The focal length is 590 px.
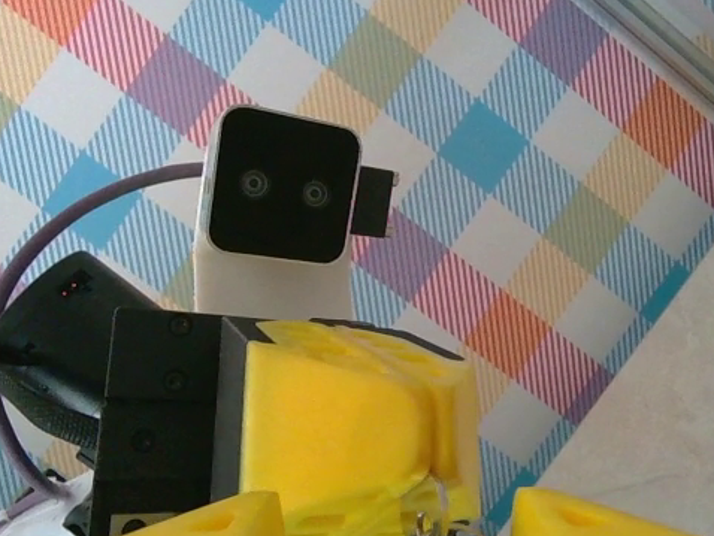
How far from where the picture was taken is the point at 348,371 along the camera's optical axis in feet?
0.336

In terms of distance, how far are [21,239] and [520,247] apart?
62.7cm

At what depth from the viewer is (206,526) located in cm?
7.8

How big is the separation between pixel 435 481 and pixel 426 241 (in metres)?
0.673

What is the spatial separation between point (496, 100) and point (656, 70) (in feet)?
0.723

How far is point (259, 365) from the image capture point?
0.112 metres

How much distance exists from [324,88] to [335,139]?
23.66 inches

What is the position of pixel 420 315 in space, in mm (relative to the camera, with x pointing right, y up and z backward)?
(83, -63, -762)

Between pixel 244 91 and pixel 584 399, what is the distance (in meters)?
0.600

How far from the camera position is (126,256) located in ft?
2.437

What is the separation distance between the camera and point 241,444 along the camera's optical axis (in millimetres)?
111

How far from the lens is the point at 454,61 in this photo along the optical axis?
2.475 feet

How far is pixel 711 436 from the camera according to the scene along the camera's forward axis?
1.642ft

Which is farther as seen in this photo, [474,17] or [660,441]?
[474,17]

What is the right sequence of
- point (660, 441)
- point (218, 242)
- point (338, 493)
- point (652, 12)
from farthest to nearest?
point (652, 12), point (660, 441), point (218, 242), point (338, 493)

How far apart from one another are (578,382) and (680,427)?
232 millimetres

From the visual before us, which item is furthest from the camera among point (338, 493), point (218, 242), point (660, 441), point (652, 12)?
point (652, 12)

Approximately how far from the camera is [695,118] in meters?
0.771

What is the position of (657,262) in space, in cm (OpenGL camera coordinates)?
(40.8, 0.8, -77.5)

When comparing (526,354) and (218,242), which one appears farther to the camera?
(526,354)

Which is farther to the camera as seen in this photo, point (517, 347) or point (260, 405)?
point (517, 347)

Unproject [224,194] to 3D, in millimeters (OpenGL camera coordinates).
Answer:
(-38, 21, -175)

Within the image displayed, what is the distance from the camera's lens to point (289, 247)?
0.182 m
